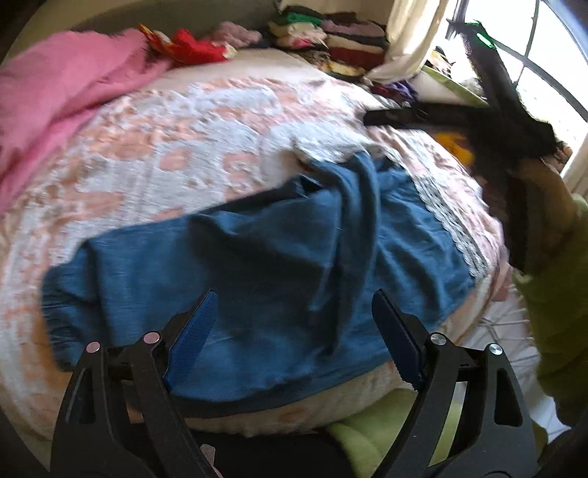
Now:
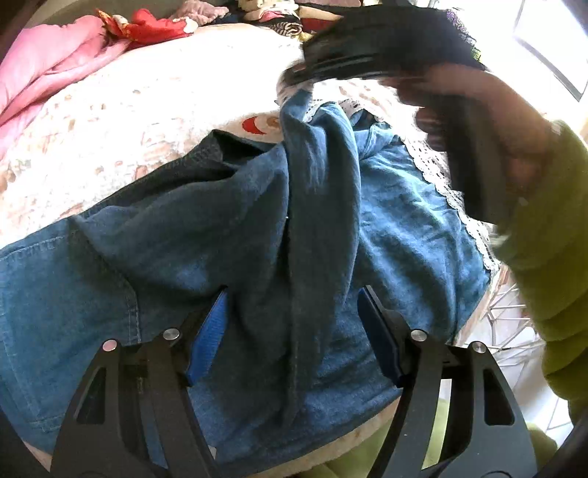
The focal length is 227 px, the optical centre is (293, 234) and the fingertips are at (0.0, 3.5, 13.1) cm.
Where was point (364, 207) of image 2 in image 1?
[381, 227]
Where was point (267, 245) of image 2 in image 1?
[323, 255]
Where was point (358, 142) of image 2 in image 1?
[379, 182]
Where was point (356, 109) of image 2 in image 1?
[379, 154]
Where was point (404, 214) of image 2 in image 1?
[408, 233]
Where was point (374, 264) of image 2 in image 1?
[384, 261]
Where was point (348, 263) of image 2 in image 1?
[369, 266]
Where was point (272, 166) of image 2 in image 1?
[329, 198]
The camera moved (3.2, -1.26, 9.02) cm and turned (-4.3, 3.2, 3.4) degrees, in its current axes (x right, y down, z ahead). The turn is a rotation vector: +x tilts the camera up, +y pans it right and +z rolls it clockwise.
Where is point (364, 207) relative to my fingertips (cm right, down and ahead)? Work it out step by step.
Same point in image 1: (381, 227)
Lens distortion: small
Corrected for the turn = (381, 227) rotated by (4.3, -3.2, -3.4) degrees = (366, 205)
Parallax in x = 366 - 364 = 2 px, too small to triangulate
Estimated depth ~ 16.0 cm
Right of the camera ~ 5.2 cm
Down from the camera ~ -2.0 cm
From the fingertips = (right, down, depth) - fingertips = (5.2, -2.0, 16.0) - (0.0, 3.5, 13.1) = (5.2, -5.5, 2.9) cm
Would the fingertips close on that exact spot? no
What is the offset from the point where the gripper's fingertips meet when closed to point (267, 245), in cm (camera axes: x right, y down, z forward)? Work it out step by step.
Same point in image 1: (323, 255)
Lens distortion: small
Corrected for the turn = (323, 255) rotated by (4.3, -3.2, -3.4) degrees = (311, 236)
Parallax in x = 311 - 267 = 44 px
Pixels from centre = 311 - 293 = 18 px
Depth = (focal length * move right - pixels from centre * move ahead) / parallax = (227 * 3.2 - 18 * 9.02) / 44 = (726.4 - 162.36) / 44 = 564.04 / 44 = 12.8 cm
Right of the camera = (x - centre x) * depth / focal length = (267 - 293) * 12.8 / 227 = -1.5 cm
Down from the camera = (y - centre y) * depth / focal length = (245 - 234) * 12.8 / 227 = 0.6 cm
From the fingertips = (right, down, depth) - fingertips = (-1.5, 0.6, 12.8) - (0.0, 3.5, 13.1) = (-1.5, -2.9, -0.3) cm
Would the fingertips close on that exact spot? no
